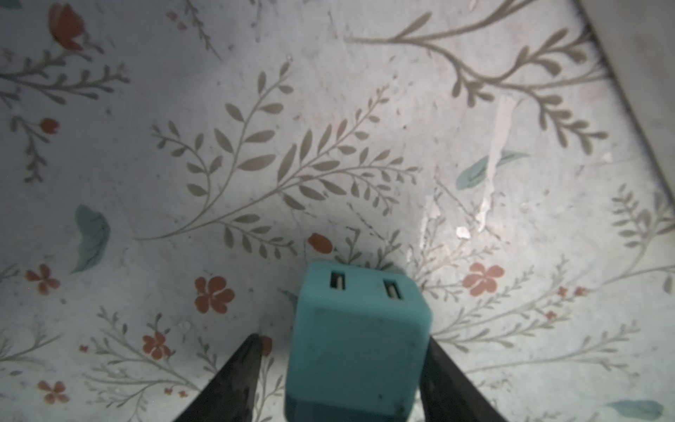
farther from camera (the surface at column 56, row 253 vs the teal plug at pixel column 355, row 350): surface at column 56, row 253
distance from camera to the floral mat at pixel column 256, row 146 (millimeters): 81
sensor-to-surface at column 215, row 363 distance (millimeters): 102
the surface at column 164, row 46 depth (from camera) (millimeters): 74
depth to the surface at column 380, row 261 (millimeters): 89
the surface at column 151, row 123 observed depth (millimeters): 80
